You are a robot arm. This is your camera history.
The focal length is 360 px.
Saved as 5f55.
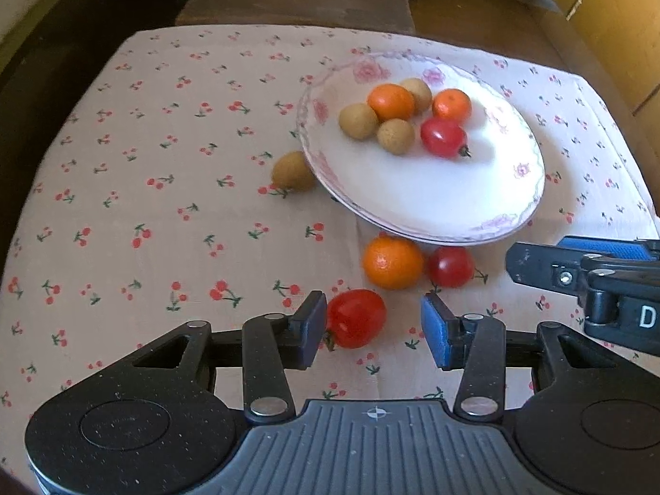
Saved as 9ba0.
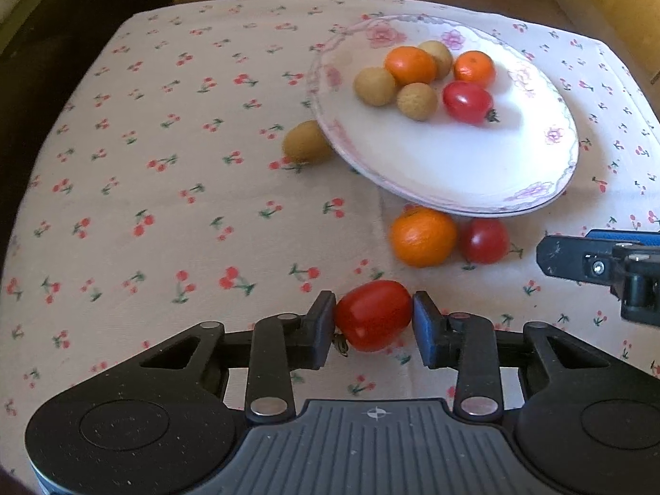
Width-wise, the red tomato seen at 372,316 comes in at 1.3 inches.
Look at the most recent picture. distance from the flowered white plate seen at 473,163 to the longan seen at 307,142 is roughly 4.2 inches
